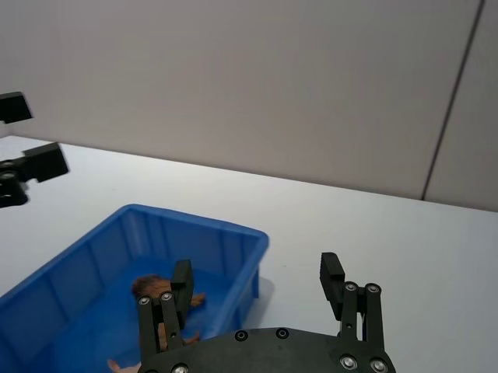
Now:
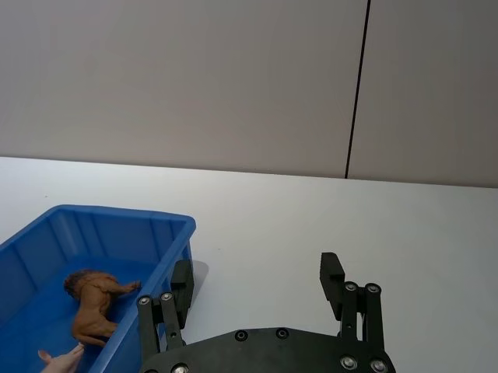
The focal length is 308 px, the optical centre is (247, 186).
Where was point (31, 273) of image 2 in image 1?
[100, 271]
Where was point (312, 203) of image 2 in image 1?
[386, 225]
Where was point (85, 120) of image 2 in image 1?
[154, 117]
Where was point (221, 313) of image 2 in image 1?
hidden
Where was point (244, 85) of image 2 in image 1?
[321, 90]
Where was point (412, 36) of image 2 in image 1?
out of view
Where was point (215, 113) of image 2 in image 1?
[285, 118]
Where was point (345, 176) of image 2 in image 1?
[422, 197]
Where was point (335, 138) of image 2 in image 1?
[417, 154]
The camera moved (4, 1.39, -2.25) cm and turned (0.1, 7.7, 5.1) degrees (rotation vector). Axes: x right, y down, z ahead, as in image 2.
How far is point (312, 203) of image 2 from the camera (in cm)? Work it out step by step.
Same point in image 1: (386, 225)
Lens distortion: small
Corrected for the turn = (386, 225) rotated by (-0.1, -7.7, -5.1) degrees = (342, 213)
Shift in x = 342 − 312 = 30 px
Pixels from centre = 342 − 247 = 95 px
Depth = (focal length × move right − pixels from centre × move ahead) / shift = (308 × 4 − 95 × (-2.25)) / 30 = (1232 − (-213.75)) / 30 = 1445.75 / 30 = 48.2 cm
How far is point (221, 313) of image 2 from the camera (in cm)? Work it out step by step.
Same point in image 1: hidden, so can't triangulate
Depth by eye ≈ 30.8 cm
